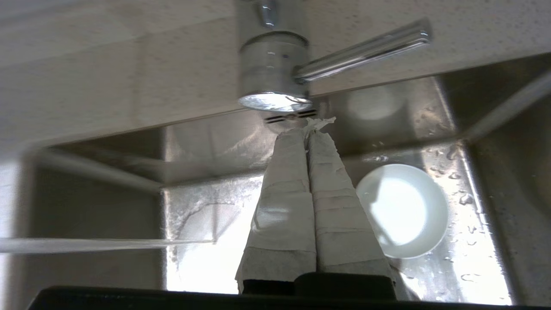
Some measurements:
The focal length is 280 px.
need distance the grey-white dish at (402, 211) to the surface at (329, 87)
Answer in m. Tell me briefly.
About 0.250m, straight-line.

In this picture, how far from the camera is the grey-white dish at (402, 211), in m? Tell me briefly.
Roughly 0.395m from the viewpoint.

ok so the surface at (395, 172) and the surface at (62, 223), which one is further away from the camera in this shot
Answer in a sentence.
That's the surface at (395, 172).

camera to the surface at (96, 22) distance pls
Answer in m. Answer in a sentence.
The surface at (96, 22) sits about 0.245m away.

What is the distance between the camera and the surface at (26, 151), in m? Tell me briefly.
About 0.255m.

How far is the surface at (504, 233) from where the picture was taken, in m? Tell me briefly.
Looks like 0.356m.

Compute the depth of the surface at (258, 152) in camera coordinates. Answer in m. Answer in a sentence.
It's about 0.363m away.

Camera-to-surface at (329, 87) range, in m? Answer in a sentence.
It's about 0.235m away.

